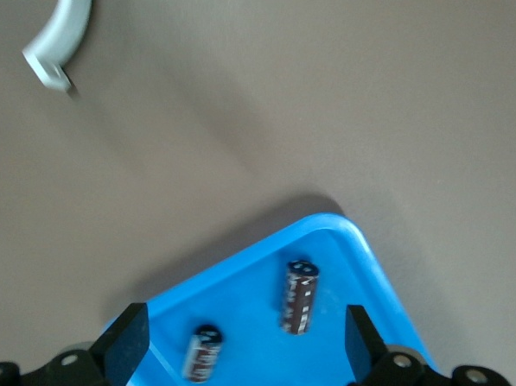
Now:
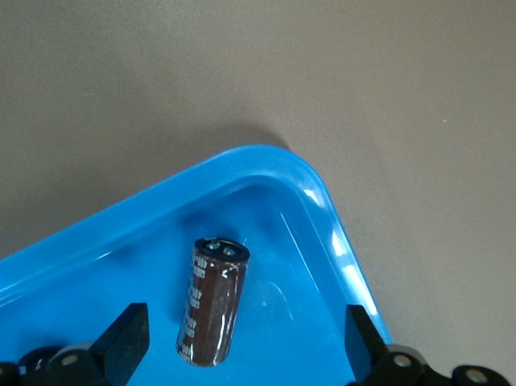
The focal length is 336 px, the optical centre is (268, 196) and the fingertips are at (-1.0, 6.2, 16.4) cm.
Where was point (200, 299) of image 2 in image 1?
[292, 297]
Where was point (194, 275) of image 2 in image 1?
[287, 284]
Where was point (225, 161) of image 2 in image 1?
[304, 223]
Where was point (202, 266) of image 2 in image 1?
[293, 279]
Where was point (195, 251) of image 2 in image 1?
[288, 270]
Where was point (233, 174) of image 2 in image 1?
[308, 229]
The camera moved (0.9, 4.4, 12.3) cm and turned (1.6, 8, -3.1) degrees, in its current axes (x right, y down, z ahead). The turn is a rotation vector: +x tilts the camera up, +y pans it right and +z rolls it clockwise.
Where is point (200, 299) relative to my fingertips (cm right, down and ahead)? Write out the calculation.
Same point in image 1: (292, 297)
Lens distortion: small
Without the rotation = (292, 297) rotated by (-1.6, -8, 3.1) degrees = (239, 307)
Shift in x = 239 - 200 = 39 px
Pixels from centre = 239 - 268 = -29 px
Depth = (focal length × move right - pixels from centre × move ahead) / shift = (336 × 0.9 - (-29) × 12.3) / 39 = (302.4 - (-356.7)) / 39 = 659.1 / 39 = 16.9 cm
Right of the camera = (x - centre x) × depth / focal length = (200 - 268) × 16.9 / 336 = -3.4 cm
Down from the camera = (y - centre y) × depth / focal length = (299 - 196) × 16.9 / 336 = 5.2 cm
Offset = (right, down, depth) - fingertips = (-3.4, 5.2, 16.9) - (-1.0, 6.2, 16.4) = (-2.4, -1.0, 0.5) cm
Would the fingertips close on that exact spot? maybe
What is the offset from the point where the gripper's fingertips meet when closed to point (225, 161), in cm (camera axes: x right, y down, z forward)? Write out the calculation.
Same point in image 1: (304, 223)
Lens distortion: small
Without the rotation = (304, 223) rotated by (-1.6, -8, 3.1) degrees = (255, 233)
Shift in y = 233 - 161 = 72 px
Pixels from centre = 233 - 196 = 37 px
Depth = (focal length × move down - pixels from centre × move ahead) / shift = (336 × 4.4 - 37 × 12.3) / 72 = (1478.4 - 455.1) / 72 = 1023.3 / 72 = 14.2 cm
Right of the camera = (x - centre x) × depth / focal length = (225 - 268) × 14.2 / 336 = -1.8 cm
Down from the camera = (y - centre y) × depth / focal length = (161 - 196) × 14.2 / 336 = -1.5 cm
Offset = (right, down, depth) - fingertips = (-1.8, -1.5, 14.2) - (-1.0, 6.2, 16.4) = (-0.8, -7.7, -2.2) cm
Would the fingertips close on that exact spot? no
